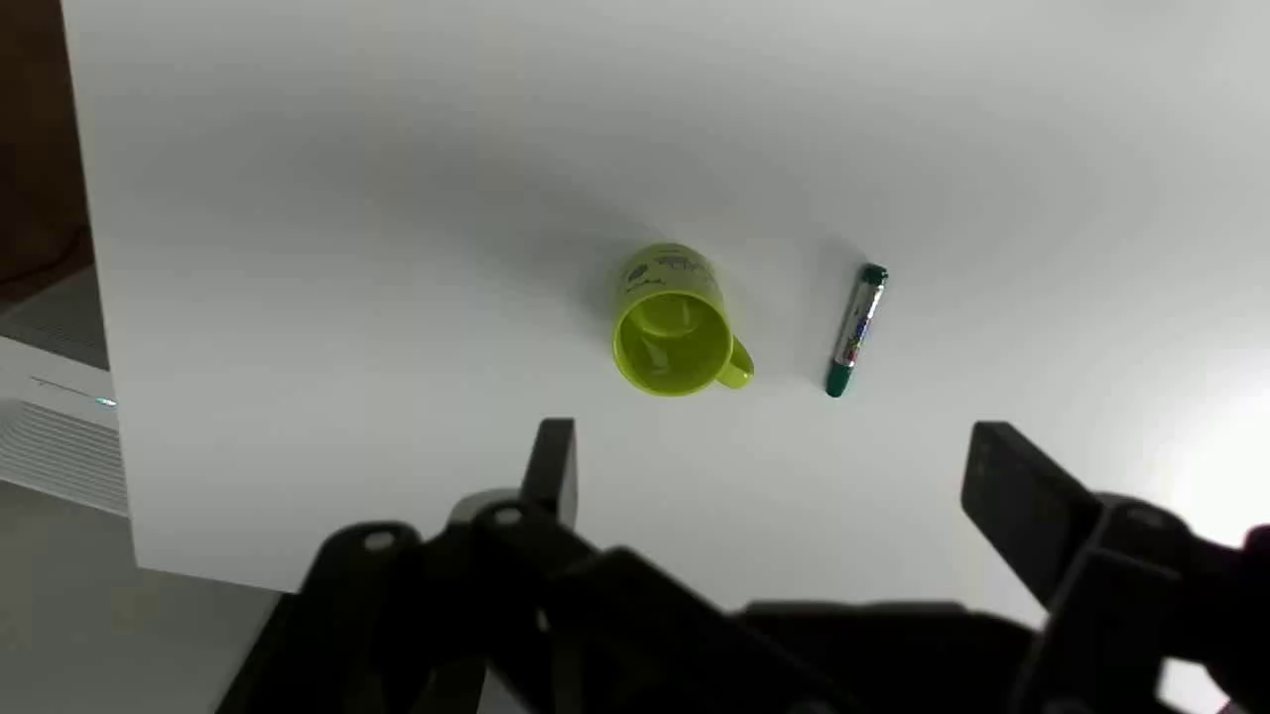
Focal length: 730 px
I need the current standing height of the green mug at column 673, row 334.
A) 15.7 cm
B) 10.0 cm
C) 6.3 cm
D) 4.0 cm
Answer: B)
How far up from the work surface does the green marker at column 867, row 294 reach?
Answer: 1.6 cm
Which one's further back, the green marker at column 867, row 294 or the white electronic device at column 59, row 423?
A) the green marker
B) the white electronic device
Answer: B)
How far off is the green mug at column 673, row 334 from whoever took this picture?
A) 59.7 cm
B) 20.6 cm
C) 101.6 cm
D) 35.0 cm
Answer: A)
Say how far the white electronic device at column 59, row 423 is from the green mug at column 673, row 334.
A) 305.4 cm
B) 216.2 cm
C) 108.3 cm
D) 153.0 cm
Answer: C)
